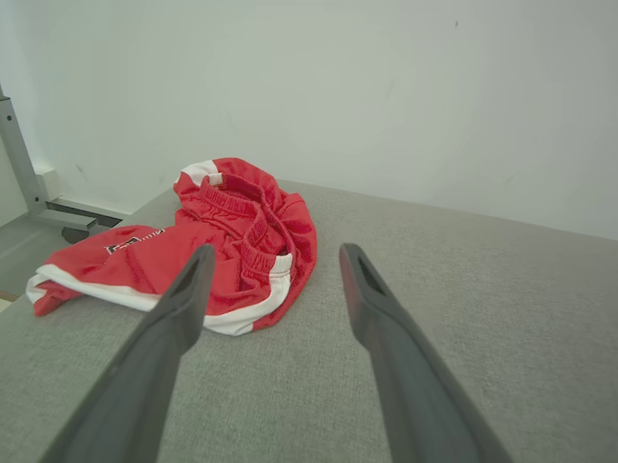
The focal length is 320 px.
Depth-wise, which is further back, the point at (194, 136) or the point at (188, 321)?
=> point at (194, 136)
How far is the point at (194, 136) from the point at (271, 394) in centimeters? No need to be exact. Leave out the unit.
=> 62
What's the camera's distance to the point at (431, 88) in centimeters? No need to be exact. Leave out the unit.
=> 55
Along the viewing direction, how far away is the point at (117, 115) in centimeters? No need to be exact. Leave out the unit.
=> 68
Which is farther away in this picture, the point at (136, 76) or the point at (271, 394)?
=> point at (136, 76)
